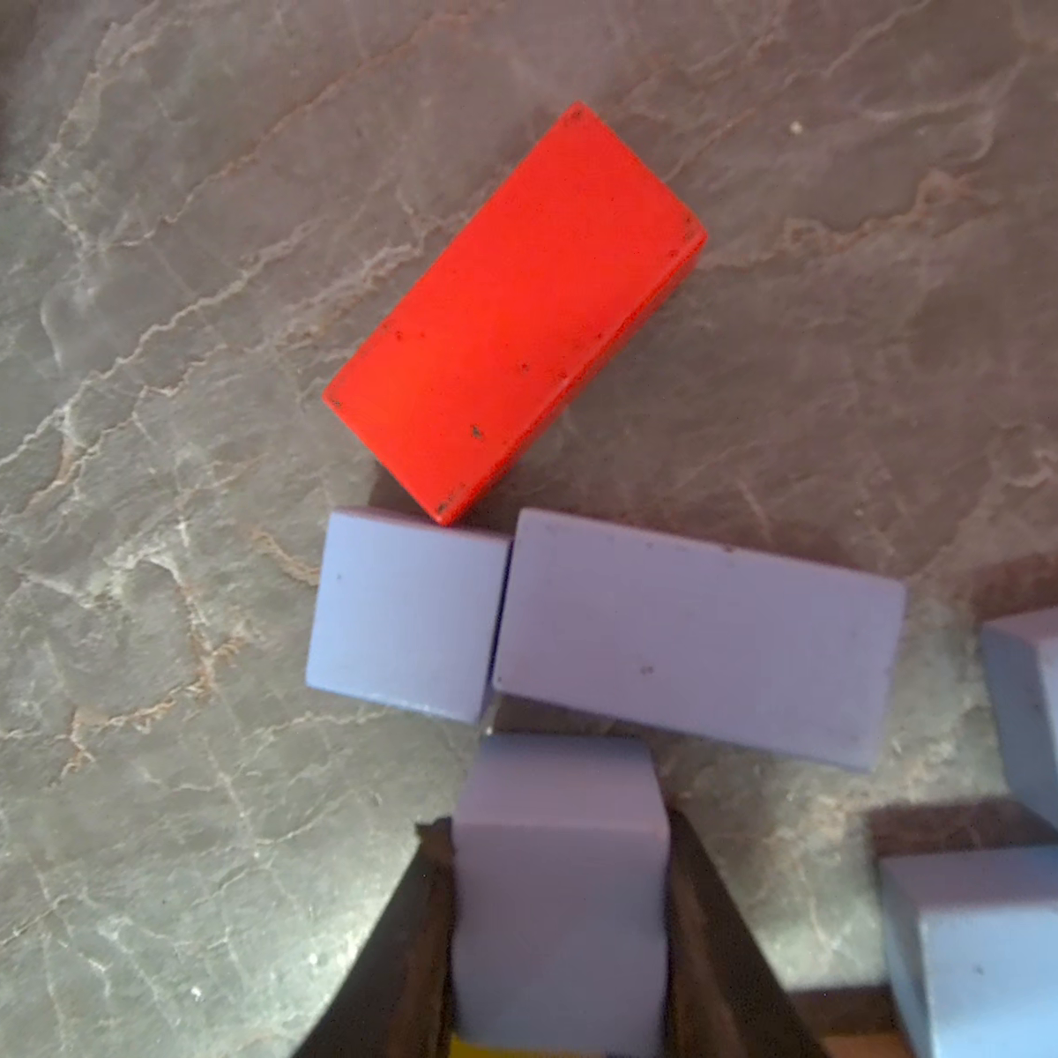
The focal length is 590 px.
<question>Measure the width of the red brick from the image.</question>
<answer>3.0 centimeters</answer>
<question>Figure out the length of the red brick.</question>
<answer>6.0 centimeters</answer>
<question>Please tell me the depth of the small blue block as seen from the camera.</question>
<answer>8.0 centimeters</answer>
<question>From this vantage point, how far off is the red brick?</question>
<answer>9.5 centimeters</answer>
